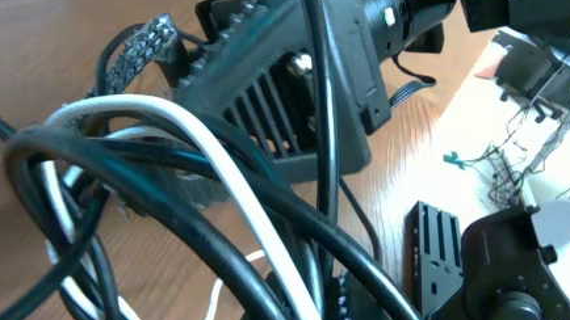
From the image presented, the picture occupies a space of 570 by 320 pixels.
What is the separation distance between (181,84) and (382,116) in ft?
0.268

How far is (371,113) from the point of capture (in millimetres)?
163

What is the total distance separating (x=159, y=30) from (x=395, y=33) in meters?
0.112

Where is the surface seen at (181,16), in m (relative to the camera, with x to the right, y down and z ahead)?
(-0.183, -0.257, 0.766)

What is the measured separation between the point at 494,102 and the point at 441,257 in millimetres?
3299

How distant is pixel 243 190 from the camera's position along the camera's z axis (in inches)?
3.15

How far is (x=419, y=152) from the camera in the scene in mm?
694

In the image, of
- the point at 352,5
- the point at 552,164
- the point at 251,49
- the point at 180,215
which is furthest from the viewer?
the point at 552,164

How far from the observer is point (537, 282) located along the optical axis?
28.8 centimetres

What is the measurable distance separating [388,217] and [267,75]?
1.463ft

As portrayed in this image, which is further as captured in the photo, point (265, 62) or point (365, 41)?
point (365, 41)

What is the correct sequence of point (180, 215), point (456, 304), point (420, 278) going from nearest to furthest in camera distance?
point (180, 215) < point (456, 304) < point (420, 278)

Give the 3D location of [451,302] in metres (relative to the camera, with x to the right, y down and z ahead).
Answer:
(0.142, 0.122, 0.358)

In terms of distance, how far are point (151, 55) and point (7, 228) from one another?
0.257m

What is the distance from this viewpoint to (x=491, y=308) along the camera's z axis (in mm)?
303

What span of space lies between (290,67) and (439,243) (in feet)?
1.447

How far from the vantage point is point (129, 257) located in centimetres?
38.6

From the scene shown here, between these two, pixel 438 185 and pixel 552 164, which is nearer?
pixel 438 185

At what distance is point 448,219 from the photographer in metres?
0.547

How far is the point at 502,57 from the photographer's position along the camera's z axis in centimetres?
345.1

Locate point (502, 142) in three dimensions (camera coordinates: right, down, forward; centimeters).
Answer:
(150.5, -12.2, 283.9)

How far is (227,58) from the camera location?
12.7 cm
